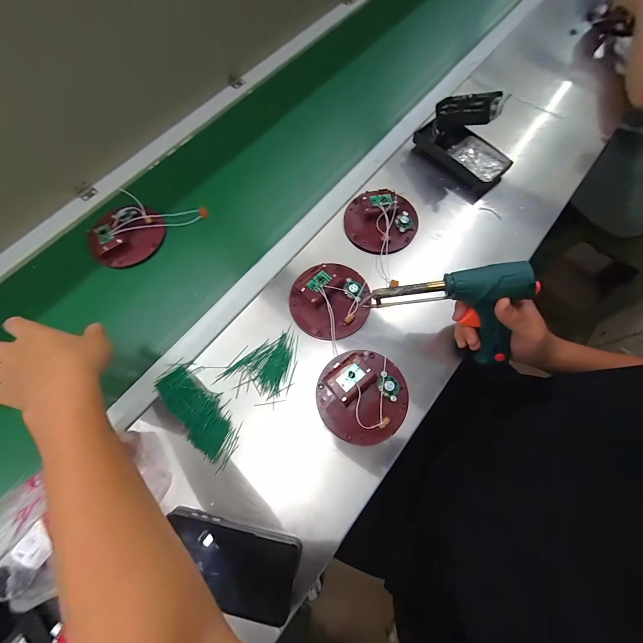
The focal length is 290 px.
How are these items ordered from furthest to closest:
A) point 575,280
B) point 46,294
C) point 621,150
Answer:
point 575,280 → point 621,150 → point 46,294

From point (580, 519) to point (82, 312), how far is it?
2.853ft

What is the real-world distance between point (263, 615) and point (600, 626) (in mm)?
451

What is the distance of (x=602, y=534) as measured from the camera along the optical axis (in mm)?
438

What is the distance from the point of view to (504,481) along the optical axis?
508mm

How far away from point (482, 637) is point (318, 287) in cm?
53.5

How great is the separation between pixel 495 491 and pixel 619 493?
0.553 feet

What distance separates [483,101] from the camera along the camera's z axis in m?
0.43

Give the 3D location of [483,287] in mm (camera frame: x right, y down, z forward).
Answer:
(178, -37, 321)

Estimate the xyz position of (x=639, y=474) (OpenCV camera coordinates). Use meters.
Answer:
(0.474, 0.227, 0.436)

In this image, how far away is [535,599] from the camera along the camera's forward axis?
42.1 cm

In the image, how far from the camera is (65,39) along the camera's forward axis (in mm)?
459

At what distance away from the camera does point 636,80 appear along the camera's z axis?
1.705 feet

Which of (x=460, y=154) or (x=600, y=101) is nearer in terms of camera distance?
(x=460, y=154)

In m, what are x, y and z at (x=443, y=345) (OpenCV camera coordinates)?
(0.186, 0.036, 0.443)

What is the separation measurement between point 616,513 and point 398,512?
0.32 meters

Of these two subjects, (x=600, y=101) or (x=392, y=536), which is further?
(x=600, y=101)

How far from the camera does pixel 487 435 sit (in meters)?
0.54

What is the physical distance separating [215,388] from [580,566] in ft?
1.94

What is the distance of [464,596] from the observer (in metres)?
0.44

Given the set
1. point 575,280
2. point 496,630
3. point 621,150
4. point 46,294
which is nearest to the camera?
point 496,630

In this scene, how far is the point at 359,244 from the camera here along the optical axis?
1.570 ft

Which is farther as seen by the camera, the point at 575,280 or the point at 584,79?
the point at 575,280
